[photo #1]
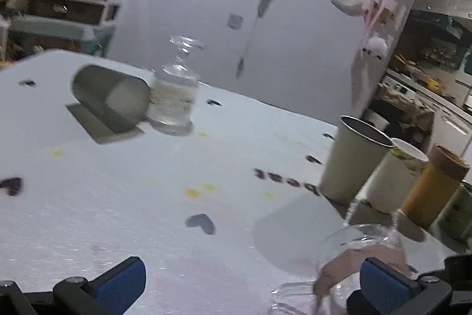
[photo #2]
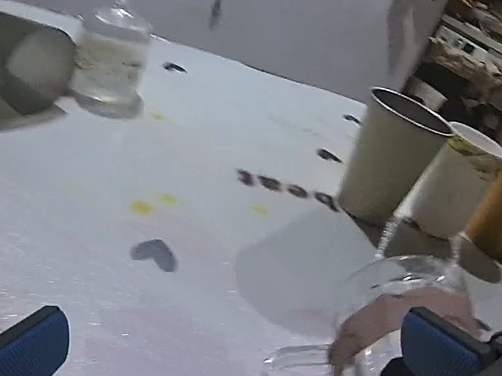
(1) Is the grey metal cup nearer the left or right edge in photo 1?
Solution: Right.
